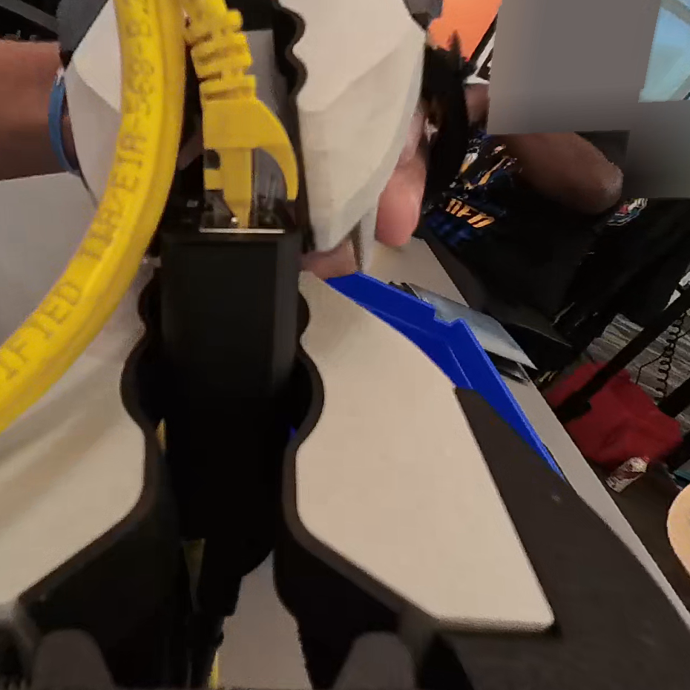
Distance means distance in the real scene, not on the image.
Input: how far the spot at pixel (24, 94) from the spot at pixel (507, 237)
Reply in plain English.
Output: Just about 1.275 m.
Input: Tell me how far into the scene the spot at pixel (279, 277) sits, measured from the camera. Reply in plain English.
Output: Roughly 0.087 m.
Input: Let me know the depth of the spot at pixel (24, 94). Reply in plain English.
Output: Somewhere near 0.276 m.
Input: The spot at pixel (315, 110) — depth? Reply in plain English.
Output: Maybe 0.099 m.
Input: Tell me the distance between the camera and the spot at pixel (338, 593). Reply in plain English.
Output: It's 0.071 m away.
Input: What's the depth of the spot at pixel (363, 7) in this frame? Reply in plain English.
Output: 0.128 m, roughly.
Input: Which one is deeper in the image, the spot at pixel (17, 10) or the spot at pixel (507, 237)? Reply in plain English.
Output: The spot at pixel (507, 237), by depth.
